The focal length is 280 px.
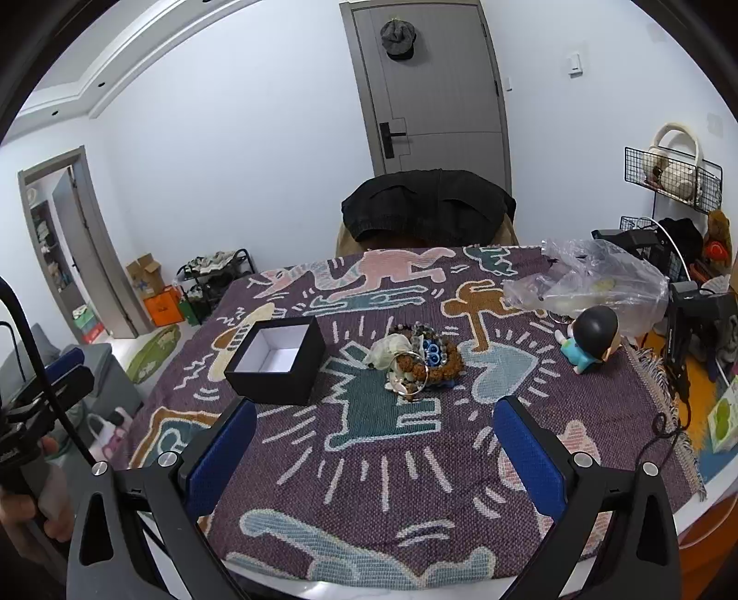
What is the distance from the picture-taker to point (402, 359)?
0.328 meters

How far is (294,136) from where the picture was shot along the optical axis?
1490mm

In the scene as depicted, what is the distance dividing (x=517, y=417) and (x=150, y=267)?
2.848 m

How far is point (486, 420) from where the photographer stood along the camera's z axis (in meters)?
0.272

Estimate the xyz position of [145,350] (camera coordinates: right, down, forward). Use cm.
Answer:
(-206.9, 29.8, 196.2)

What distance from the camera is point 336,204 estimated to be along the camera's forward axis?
176.3cm

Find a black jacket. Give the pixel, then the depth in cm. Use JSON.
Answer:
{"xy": [429, 208], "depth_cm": 74.8}

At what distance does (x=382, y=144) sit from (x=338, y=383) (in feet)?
5.311

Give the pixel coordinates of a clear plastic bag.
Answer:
[595,282]

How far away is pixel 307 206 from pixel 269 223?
12.15 inches

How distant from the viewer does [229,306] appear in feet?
1.990

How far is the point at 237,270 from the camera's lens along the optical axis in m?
1.888

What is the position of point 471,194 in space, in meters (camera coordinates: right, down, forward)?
(0.268, -0.338, 0.698)

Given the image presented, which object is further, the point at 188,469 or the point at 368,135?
the point at 368,135

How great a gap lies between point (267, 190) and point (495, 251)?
1.669 meters

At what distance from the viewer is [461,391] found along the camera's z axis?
31.9 cm

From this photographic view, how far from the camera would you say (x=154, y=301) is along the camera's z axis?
6.906 feet

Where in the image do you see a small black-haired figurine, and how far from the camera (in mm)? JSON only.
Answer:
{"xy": [591, 339], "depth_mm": 254}

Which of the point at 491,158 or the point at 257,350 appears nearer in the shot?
the point at 257,350

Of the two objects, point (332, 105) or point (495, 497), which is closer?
point (495, 497)

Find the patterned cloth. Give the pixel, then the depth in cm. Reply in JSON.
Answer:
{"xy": [369, 508], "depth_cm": 22.1}
